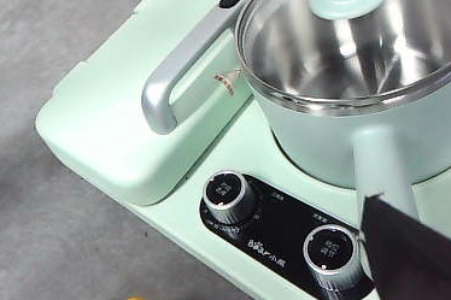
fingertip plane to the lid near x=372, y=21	222 mm
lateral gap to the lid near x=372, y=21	120 mm right
